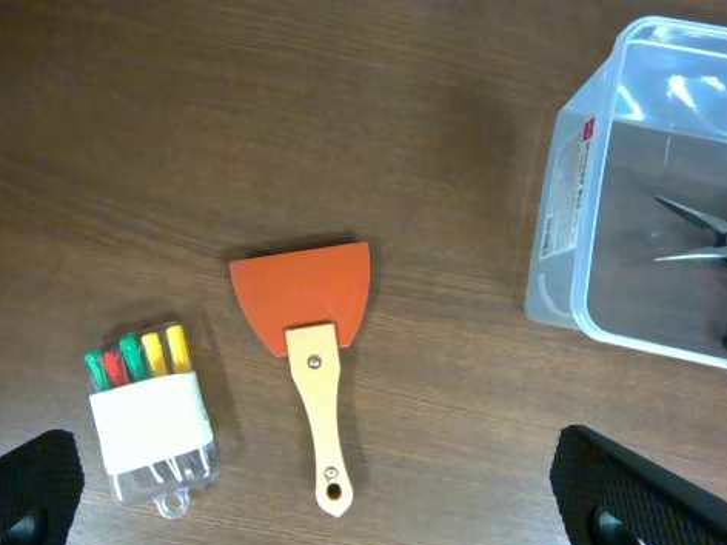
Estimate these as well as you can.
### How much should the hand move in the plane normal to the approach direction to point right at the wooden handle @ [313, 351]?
0.5 centimeters to the left, 12.4 centimeters down.

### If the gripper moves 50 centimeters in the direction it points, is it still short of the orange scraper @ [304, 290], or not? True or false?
False.

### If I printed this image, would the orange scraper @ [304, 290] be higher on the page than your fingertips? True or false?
True.

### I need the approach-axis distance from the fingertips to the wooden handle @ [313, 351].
21.5 centimeters.

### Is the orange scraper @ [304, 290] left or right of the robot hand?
Left.

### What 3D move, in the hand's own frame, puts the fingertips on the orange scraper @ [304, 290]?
1.1 centimeters to the left, 8.9 centimeters down, 24.0 centimeters forward.

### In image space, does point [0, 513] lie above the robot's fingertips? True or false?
False.

